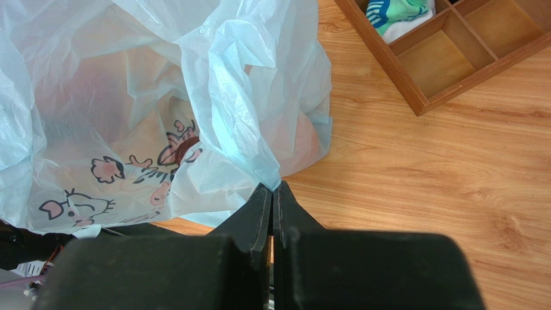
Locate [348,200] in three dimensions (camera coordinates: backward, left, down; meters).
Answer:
(-0.376, -0.103, 0.063)

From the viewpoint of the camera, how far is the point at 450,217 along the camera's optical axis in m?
0.336

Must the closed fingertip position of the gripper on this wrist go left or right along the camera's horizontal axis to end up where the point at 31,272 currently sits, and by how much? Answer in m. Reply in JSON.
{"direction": "left", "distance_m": 0.445}

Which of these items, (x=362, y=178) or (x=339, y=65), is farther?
(x=339, y=65)

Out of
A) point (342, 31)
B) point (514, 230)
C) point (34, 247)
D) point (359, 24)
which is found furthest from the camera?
point (34, 247)

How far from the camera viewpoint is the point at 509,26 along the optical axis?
344mm

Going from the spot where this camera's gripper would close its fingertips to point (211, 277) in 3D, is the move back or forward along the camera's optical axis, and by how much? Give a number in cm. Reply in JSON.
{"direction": "back", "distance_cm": 11.7}

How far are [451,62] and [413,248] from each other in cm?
41.2

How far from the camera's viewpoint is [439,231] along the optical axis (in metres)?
0.337

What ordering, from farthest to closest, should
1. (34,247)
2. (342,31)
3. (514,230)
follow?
(34,247) → (342,31) → (514,230)

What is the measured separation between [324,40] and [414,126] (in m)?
0.183

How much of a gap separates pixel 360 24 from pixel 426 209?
258mm

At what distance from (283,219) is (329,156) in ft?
1.015

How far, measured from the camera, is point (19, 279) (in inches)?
20.02

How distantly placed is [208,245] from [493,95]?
42.6 cm

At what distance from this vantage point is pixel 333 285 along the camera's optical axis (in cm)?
3.1

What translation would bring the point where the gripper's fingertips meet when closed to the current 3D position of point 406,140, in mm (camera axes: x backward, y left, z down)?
(-215, -178, -36)

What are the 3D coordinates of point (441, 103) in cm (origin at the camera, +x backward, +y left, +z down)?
(-35.2, -21.7, -6.4)

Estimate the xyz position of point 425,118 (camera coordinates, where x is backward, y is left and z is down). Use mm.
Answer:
(-361, -202, -47)

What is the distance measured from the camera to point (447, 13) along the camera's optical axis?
1.090 ft

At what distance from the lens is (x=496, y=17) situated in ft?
1.146

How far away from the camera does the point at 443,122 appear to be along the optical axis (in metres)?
0.354

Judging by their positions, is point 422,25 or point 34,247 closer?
point 422,25

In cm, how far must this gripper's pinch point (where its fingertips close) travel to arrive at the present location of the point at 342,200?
25.2

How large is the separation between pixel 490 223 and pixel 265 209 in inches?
13.59

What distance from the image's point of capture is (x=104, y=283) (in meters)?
0.031

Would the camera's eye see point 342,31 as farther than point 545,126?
Yes
